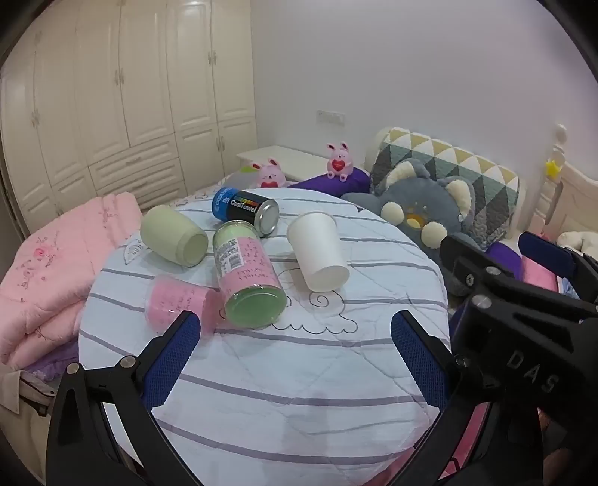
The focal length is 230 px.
### For the point at <387, 205> and the point at <387, 240>, whose distance to the camera is larger?
the point at <387, 205>

### Need the farther of the point at <244, 79> and the point at <463, 113> from the camera.
the point at <244, 79>

### Give the 3D distance separating the point at <182, 240> and the point at <409, 84>.
1188 millimetres

### Distance from camera: which is greater, the point at <409, 84> or the point at <182, 240>?
the point at <409, 84>

### At what distance from the camera does the point at <239, 350> appear?
216 millimetres

